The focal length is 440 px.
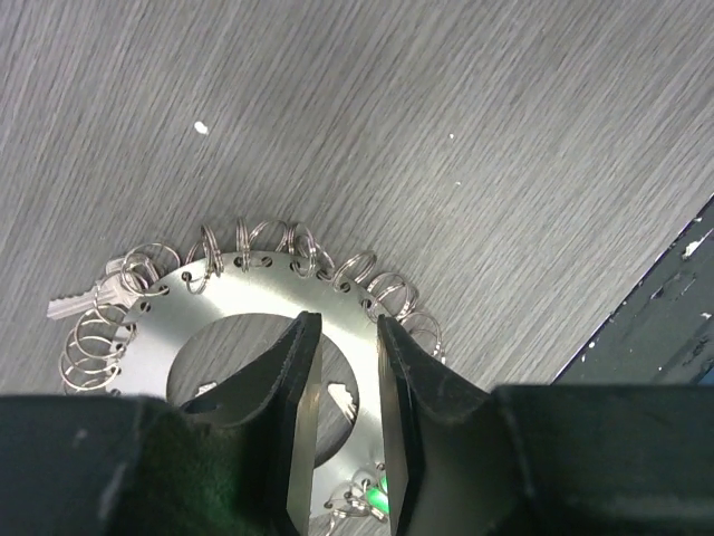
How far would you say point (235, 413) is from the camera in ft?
0.220

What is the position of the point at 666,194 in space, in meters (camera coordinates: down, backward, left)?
(-0.031, -0.180, -0.128)

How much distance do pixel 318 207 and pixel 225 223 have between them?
0.038m

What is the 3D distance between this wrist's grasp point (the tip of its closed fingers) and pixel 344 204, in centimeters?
5.3

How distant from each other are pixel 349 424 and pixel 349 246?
0.087 metres

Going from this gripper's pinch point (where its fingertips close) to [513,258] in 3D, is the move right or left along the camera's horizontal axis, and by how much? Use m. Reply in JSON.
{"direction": "right", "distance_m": 0.070}

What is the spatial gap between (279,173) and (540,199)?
10.6 cm

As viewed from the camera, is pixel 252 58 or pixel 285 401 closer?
pixel 285 401

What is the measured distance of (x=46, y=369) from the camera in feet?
0.639

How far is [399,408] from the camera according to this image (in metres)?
0.078

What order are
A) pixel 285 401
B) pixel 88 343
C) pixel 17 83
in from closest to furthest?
pixel 285 401 → pixel 17 83 → pixel 88 343

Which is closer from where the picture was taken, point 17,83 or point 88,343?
point 17,83

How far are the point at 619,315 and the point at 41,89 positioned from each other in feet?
0.831

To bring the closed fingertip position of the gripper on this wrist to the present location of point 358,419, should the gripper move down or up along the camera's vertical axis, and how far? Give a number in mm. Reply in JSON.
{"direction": "down", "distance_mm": 52}

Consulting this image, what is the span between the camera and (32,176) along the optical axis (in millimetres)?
169

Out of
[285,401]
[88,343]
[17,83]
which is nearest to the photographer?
[285,401]

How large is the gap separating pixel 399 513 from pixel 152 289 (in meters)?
0.144

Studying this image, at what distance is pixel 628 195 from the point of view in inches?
7.07

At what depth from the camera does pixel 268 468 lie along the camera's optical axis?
0.060m

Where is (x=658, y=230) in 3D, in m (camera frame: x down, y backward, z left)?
(-0.017, -0.185, -0.128)

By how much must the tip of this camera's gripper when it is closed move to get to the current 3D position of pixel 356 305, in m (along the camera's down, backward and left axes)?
(-0.003, -0.041, -0.003)

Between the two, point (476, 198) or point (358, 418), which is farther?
point (358, 418)

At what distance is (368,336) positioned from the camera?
19.4 cm

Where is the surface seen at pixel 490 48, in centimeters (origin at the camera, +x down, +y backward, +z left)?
(-8.2, -16.1, -4.9)

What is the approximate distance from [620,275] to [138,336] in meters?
0.213

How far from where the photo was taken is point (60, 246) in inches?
7.00

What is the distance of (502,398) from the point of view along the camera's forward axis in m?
0.036
